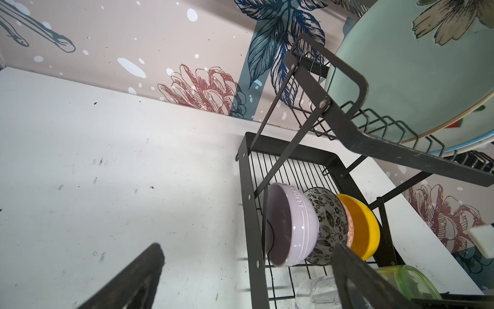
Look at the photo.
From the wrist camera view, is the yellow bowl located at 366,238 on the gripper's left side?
No
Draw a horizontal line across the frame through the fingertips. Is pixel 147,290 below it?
Yes
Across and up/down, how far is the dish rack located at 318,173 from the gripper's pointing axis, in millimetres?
209mm right, then 185mm down
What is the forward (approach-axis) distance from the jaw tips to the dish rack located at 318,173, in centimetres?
34.9cm
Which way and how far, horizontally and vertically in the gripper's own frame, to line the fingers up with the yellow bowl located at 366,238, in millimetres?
193mm right, then 151mm down
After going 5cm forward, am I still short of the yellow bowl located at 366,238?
Yes
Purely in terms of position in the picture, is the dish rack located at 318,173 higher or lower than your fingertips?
Higher
